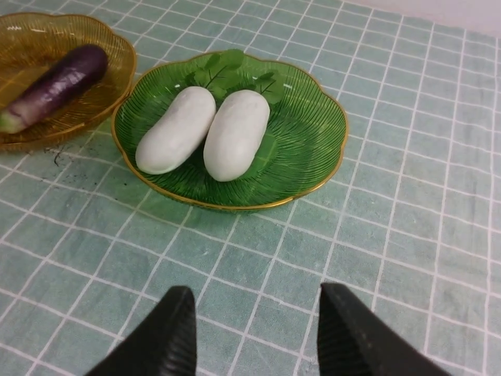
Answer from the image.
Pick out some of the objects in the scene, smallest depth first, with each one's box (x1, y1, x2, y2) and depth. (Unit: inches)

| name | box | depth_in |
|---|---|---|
| white radish | [204, 90, 270, 182] | 19.2 |
| white radish | [136, 86, 216, 174] | 19.3 |
| green plate | [112, 50, 348, 210] | 21.5 |

